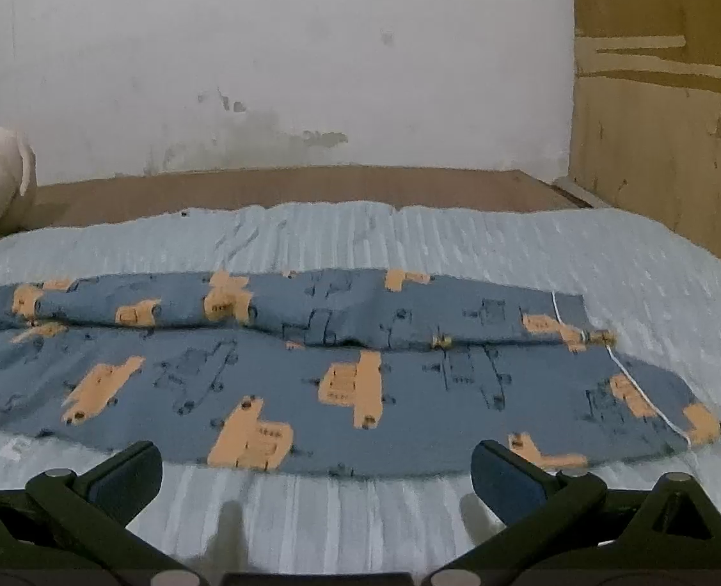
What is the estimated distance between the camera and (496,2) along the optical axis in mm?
1274

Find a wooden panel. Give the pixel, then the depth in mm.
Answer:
(695, 113), 759 mm

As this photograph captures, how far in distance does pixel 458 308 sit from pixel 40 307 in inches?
15.14

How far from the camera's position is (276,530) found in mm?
190

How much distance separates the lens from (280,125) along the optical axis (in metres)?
1.453

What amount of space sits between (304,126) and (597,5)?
1.002 metres

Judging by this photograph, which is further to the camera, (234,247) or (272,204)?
(272,204)

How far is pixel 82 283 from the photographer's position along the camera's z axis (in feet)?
1.567

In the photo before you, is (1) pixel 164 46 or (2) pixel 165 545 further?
(1) pixel 164 46

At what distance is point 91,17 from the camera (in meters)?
1.267

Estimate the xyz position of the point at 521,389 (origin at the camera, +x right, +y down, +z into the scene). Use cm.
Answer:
(10.5, 6.1, 29.3)

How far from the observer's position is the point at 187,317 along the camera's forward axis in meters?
0.372

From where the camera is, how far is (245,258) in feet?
1.821

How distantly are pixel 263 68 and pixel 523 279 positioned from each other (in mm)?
1213

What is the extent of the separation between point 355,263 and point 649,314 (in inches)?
12.55

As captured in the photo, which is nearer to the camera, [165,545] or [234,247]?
[165,545]

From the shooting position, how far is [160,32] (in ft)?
4.301

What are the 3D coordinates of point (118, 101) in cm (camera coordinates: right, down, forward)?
(-80.9, -67.7, 140.1)
